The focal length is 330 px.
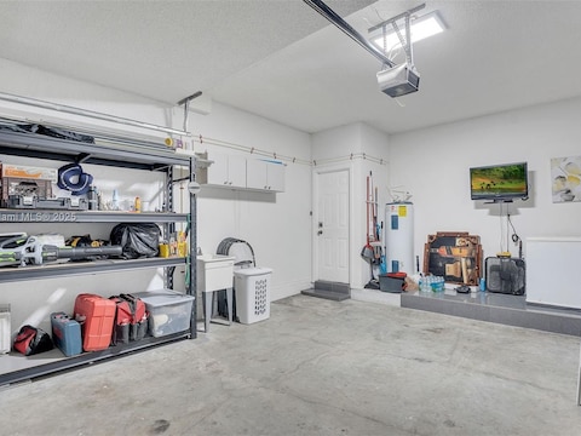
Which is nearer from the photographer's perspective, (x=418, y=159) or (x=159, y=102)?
(x=159, y=102)

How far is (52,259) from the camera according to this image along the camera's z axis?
9.26 ft

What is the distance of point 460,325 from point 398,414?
89.0 inches

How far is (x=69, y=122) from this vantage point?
11.3 ft

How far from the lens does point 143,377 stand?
2.74 meters

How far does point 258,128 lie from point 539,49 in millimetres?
3622

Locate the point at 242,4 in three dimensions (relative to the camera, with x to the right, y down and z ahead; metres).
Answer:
(-0.30, -1.37, 2.16)

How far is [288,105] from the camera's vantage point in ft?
15.6

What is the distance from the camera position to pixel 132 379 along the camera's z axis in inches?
107

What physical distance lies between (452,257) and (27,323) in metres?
5.43

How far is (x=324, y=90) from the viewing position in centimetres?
420

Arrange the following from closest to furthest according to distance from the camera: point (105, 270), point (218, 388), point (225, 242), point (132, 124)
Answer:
point (218, 388) < point (105, 270) < point (132, 124) < point (225, 242)

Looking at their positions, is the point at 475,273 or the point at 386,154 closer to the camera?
the point at 475,273

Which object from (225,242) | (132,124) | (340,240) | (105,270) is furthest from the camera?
(340,240)

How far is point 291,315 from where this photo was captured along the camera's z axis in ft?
14.7

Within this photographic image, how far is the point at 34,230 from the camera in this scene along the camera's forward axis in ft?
10.6

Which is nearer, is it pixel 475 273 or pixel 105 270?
pixel 105 270

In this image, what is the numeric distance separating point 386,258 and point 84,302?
172 inches

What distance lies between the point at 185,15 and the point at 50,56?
59.6 inches

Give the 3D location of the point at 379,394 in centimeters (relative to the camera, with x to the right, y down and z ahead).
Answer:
(65, 128, 239)

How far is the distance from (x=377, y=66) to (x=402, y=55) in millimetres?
326

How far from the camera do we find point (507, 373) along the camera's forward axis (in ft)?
8.69

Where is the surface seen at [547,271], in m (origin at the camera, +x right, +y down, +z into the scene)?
(3.14, 0.66, 3.89)
